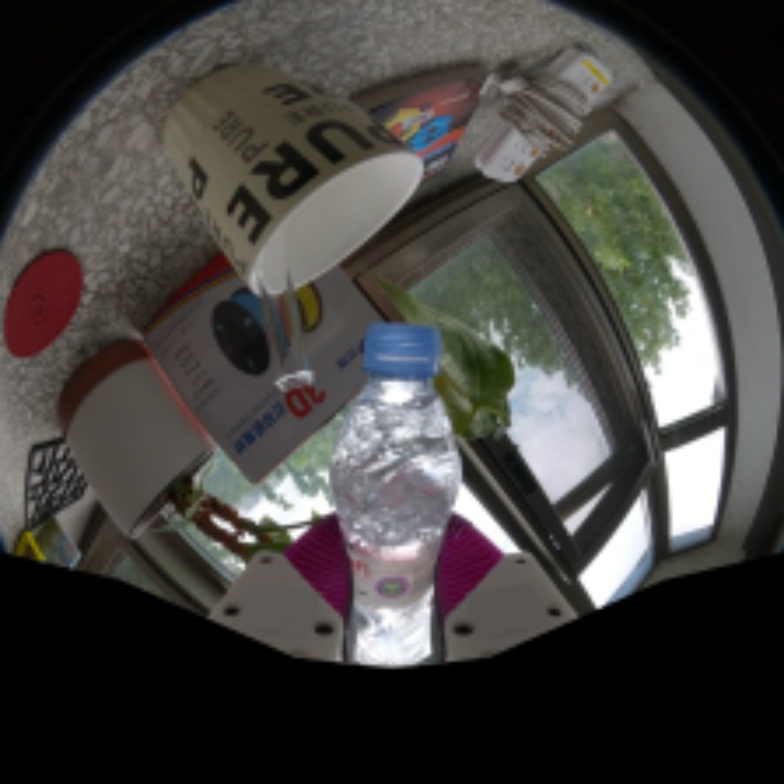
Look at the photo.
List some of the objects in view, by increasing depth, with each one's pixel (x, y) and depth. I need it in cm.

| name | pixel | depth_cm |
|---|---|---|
| colorful box | [208, 337] | 25.3 |
| green leafy plant | [474, 383] | 28.3 |
| white power adapter | [509, 152] | 29.3 |

